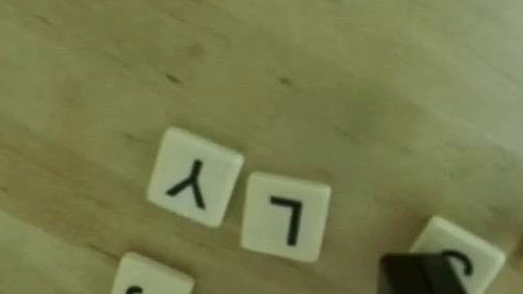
The real-world width of the tile at (287, 202) is close to 0.019 meters.
The tile at (287, 202) lies at roughly 0.174 meters from the camera.
